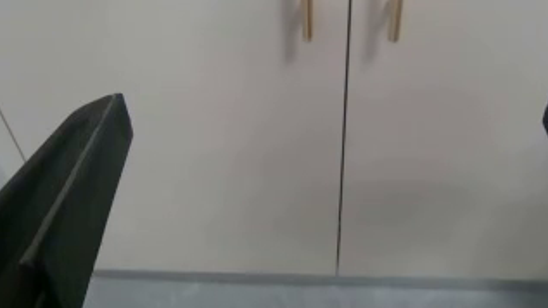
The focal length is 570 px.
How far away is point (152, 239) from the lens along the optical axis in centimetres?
81.1

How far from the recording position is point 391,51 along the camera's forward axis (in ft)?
1.810

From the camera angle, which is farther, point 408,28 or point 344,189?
point 344,189

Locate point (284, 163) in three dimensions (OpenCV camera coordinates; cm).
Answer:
(1.3, 1.1, 68.4)

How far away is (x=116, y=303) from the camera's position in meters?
0.942

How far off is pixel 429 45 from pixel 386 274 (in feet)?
1.366

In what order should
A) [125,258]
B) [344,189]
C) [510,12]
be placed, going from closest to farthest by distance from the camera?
[510,12] → [344,189] → [125,258]

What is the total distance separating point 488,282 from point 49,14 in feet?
2.495

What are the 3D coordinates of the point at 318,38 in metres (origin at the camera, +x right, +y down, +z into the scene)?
(0.043, -0.111, 0.548)

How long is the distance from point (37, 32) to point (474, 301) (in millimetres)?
750

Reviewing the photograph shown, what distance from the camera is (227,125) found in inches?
25.32

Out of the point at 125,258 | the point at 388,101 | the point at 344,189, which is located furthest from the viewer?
the point at 125,258

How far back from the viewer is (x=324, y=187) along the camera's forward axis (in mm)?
713

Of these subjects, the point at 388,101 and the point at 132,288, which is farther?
the point at 132,288

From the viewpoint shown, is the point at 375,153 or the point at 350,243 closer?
the point at 375,153

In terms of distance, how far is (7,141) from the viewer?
2.256 feet

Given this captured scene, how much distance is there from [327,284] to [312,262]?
13.0cm

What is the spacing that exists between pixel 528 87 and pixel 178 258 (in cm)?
53.0

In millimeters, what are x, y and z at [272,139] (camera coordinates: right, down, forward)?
(-2, -17, 655)

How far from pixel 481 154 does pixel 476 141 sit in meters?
0.024

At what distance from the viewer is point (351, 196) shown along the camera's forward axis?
721 mm

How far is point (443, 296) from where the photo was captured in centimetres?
92.5

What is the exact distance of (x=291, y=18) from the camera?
0.533 meters
